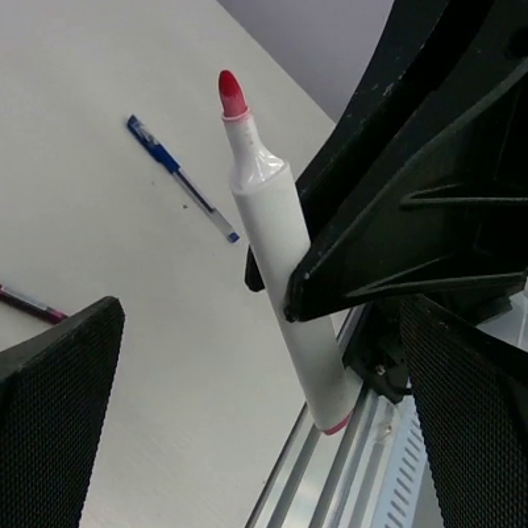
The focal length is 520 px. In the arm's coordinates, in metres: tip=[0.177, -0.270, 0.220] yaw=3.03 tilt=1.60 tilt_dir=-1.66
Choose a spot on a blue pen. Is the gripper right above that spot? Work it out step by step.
Blue pen: pixel (148, 141)
Spot straight below the gripper: (257, 306)
Gap right in the picture ≈ 0.006 m (as if seen from straight overhead; perspective puts the point's pixel left of the landing spot)
Gap up in the picture ≈ 0.294 m
Picture right, in the arm's axes = (cos(yaw), sin(yaw)) = (cos(3.03), sin(3.03)) = (-0.994, 0.111)
Picture up, in the arm's axes = (-sin(yaw), cos(yaw)) = (-0.111, -0.994)
Move = gap right × picture right + gap up × picture up = 0.006 × (-0.994, 0.111) + 0.294 × (-0.111, -0.994) = (-0.039, -0.292) m
Target = tip + move = (0.177, -0.270) + (-0.039, -0.292) = (0.138, -0.562) m
Length of the move = √((-0.039)² + (-0.292)²) = 0.295 m
Lined up (within 0.02 m)? 0.295 ≥ 0.02, so no
